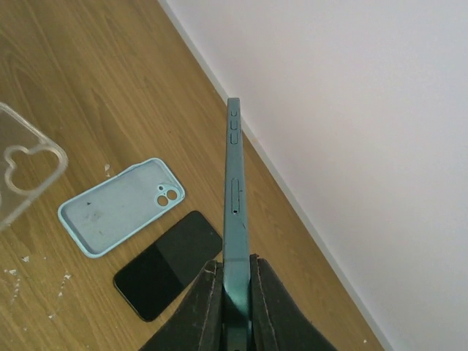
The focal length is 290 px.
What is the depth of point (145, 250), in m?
0.36
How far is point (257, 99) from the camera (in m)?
0.54
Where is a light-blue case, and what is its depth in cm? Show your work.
Pixel: (101, 217)
Opposite edges: (72, 237), (170, 170)
Span in pixels = √((170 - 72)² + (237 - 170)²) = 119 px
True span ≈ 15.4 cm
Distance = focal length × true span / span in pixels = 290 × 15.4 / 119 = 37.5 cm
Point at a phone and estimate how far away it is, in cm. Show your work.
Pixel: (158, 274)
Opposite edges: (128, 302), (214, 230)
Span in pixels = √((214 - 128)² + (302 - 230)²) = 112 px
True span ≈ 14.6 cm
Distance = focal length × true span / span in pixels = 290 × 14.6 / 112 = 37.8 cm
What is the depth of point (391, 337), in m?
0.54
